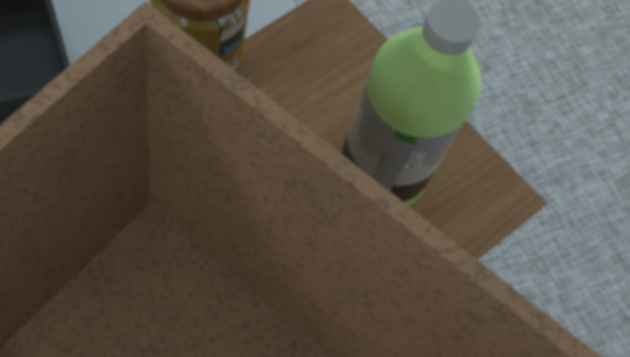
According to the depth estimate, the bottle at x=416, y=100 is 0.57 meters from the camera.
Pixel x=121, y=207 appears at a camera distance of 0.62 meters.
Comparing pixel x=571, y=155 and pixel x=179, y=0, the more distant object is pixel x=571, y=155.
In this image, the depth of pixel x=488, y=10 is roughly 1.83 meters.
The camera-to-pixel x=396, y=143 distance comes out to 0.60 meters.
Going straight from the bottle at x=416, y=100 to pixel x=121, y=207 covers 0.21 meters.
